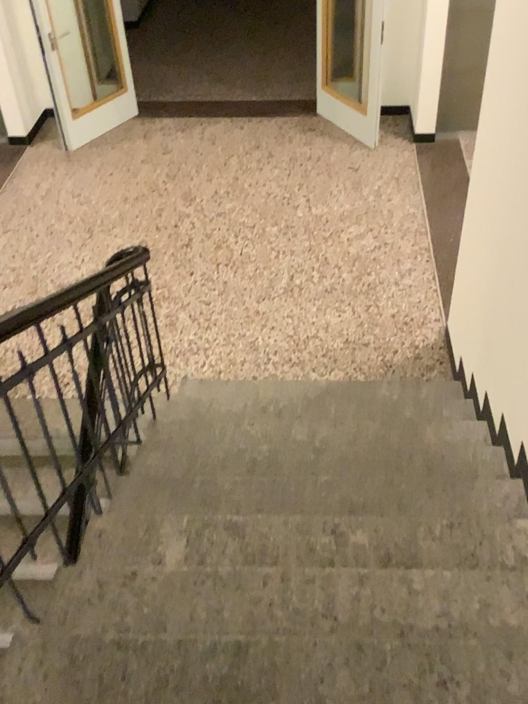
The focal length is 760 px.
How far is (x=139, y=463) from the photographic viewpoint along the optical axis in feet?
10.3

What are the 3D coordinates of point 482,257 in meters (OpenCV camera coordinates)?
(1.06, -0.45, 3.66)

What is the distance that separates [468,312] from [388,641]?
2.41m

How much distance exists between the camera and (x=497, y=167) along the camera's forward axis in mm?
3369

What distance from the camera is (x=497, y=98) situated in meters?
3.32

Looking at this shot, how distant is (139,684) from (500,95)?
2699mm

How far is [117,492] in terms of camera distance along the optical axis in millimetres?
2868

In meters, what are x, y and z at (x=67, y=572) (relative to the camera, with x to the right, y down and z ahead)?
(-0.61, 0.68, 2.40)

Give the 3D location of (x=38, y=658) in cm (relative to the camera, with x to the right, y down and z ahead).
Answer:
(-58, 79, 201)

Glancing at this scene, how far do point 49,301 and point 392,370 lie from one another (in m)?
2.37

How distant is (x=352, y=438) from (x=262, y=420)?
1.53 ft

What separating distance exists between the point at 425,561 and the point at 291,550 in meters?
0.42

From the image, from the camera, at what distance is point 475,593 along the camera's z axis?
87.5 inches

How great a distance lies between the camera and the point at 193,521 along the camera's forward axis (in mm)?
2653

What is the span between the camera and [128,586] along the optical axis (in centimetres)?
232

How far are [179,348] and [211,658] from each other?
9.05 ft

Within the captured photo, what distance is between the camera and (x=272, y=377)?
4215 mm

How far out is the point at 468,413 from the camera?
3.67m
